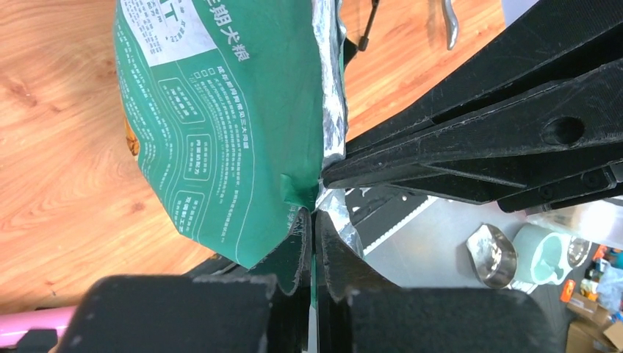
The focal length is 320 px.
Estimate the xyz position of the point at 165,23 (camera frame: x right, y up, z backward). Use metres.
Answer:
(-0.081, 0.083, -0.167)

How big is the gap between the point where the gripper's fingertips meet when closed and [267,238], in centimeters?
3.3

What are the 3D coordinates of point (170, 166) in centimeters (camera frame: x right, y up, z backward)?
(-10.3, 0.9, -22.3)

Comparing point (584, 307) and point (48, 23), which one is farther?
point (584, 307)

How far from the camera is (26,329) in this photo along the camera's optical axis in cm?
34.1

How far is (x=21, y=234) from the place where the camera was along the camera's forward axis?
0.36 m

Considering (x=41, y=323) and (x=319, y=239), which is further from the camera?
(x=41, y=323)

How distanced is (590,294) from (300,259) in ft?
12.14

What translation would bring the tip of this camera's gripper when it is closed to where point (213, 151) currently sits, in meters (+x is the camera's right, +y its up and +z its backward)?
(-0.061, 0.034, -0.041)

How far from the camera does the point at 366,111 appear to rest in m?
0.54

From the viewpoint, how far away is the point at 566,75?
0.301 feet

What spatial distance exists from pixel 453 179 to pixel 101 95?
40.2 cm

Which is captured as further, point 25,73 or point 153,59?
point 25,73

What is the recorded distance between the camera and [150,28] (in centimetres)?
17.4

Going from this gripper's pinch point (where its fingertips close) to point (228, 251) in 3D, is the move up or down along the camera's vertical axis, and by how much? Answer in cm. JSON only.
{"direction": "down", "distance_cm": 2.5}

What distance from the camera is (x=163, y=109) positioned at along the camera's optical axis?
0.20 metres

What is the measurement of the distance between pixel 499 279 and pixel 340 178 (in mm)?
770

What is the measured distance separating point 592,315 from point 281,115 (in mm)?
3450

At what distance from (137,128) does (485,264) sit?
2.502ft

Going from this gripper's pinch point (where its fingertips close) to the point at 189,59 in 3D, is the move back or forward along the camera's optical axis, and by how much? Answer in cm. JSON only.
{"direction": "forward", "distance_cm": 2.2}

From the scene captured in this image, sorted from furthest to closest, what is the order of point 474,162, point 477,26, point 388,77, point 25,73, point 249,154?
1. point 477,26
2. point 388,77
3. point 25,73
4. point 249,154
5. point 474,162

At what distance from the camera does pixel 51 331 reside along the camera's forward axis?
0.35 meters

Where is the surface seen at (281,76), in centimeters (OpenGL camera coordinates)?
(-1.6, 4.7, -14.3)

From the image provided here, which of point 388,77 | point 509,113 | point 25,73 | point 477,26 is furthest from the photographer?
point 477,26

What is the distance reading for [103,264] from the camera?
1.318 ft

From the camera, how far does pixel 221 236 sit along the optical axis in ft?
0.62

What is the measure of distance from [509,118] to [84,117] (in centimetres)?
43.1
